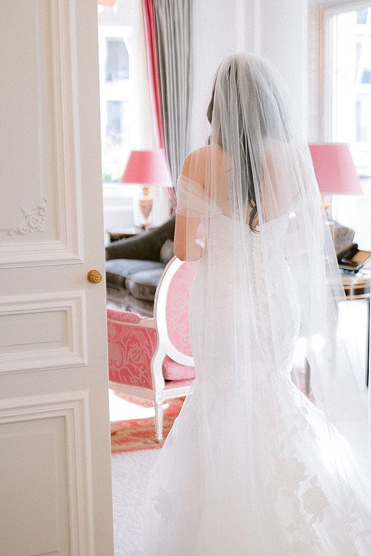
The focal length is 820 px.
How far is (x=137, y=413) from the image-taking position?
16.2 feet

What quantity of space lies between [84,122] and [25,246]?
0.41 meters

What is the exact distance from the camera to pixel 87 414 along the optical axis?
101 inches

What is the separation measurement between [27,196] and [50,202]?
0.07 meters

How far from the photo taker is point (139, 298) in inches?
223

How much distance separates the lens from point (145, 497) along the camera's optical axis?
10.8 ft

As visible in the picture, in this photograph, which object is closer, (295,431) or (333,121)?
(295,431)

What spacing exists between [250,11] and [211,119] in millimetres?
5518

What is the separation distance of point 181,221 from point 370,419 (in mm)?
865

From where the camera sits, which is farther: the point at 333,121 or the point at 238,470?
the point at 333,121

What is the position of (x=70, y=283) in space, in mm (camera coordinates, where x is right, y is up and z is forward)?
(-347, -17, 2524)

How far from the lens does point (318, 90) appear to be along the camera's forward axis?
264 inches

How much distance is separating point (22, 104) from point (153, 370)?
2.05m

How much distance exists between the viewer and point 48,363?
2516mm

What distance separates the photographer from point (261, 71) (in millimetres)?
2395

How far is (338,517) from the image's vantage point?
233cm

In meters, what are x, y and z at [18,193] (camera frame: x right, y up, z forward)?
(-0.49, 0.25, 2.46)

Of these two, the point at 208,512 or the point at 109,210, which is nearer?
the point at 208,512

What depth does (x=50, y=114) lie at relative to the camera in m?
2.47

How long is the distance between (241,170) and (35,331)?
783 mm

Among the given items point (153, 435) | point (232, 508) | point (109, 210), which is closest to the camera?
point (232, 508)

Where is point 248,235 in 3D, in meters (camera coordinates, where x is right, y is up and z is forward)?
(0.19, 0.13, 2.49)

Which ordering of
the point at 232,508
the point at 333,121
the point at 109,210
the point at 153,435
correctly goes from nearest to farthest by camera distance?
the point at 232,508 < the point at 153,435 < the point at 333,121 < the point at 109,210
